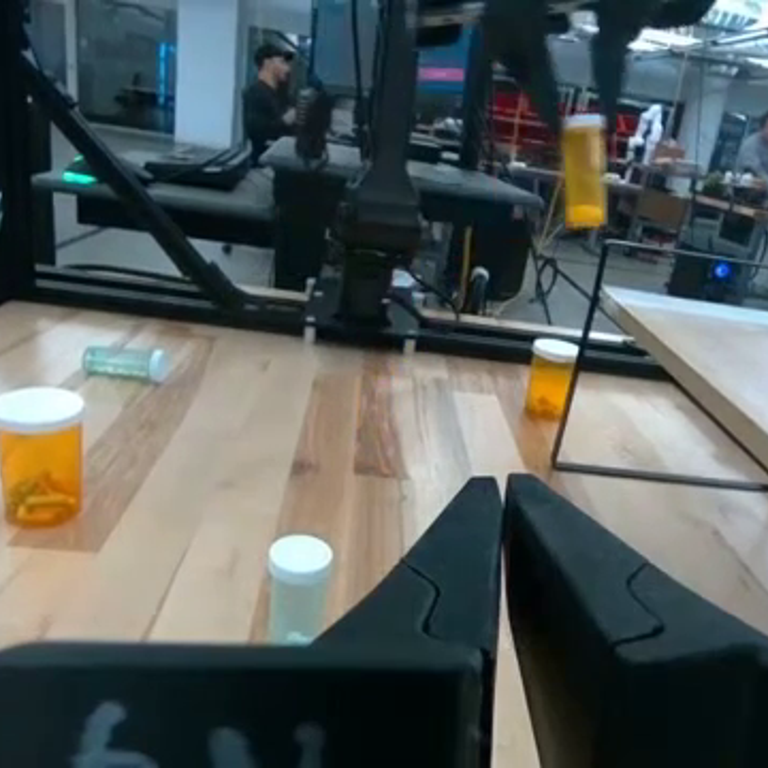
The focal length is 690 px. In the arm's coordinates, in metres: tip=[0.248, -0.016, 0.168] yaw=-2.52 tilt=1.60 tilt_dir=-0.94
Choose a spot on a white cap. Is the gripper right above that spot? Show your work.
White cap: pixel (41, 408)
Spot straight below the gripper: below the image
Offset right in the image: about -0.208 m
Offset up in the image: about 0.242 m
Image right, in the arm's axes = (cos(yaw), sin(yaw)) = (cos(-2.52), sin(-2.52)) = (-0.813, -0.582)
Image up, in the arm's axes = (-sin(yaw), cos(yaw)) = (0.582, -0.813)
Move = offset right * image right + offset up * image up = -0.208 * (-0.813, -0.582) + 0.242 * (0.582, -0.813) = (0.310, -0.076) m
Target = tip + move = (0.248, -0.016) + (0.310, -0.076) = (0.558, -0.092) m
Length of the move = sqrt(0.310^2 + (-0.076)^2) = 0.319 m
Lined up (within 0.02 m)? 0.319 >= 0.02, so no
